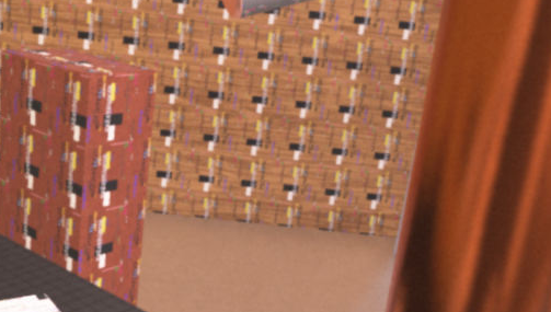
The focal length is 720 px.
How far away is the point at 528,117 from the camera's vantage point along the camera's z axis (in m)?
0.27

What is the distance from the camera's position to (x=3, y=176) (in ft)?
6.39

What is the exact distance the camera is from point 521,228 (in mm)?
281

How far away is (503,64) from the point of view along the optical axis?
0.897ft

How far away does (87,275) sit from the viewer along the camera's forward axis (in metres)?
1.84

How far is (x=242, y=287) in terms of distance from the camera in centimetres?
292.6

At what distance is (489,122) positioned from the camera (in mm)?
278
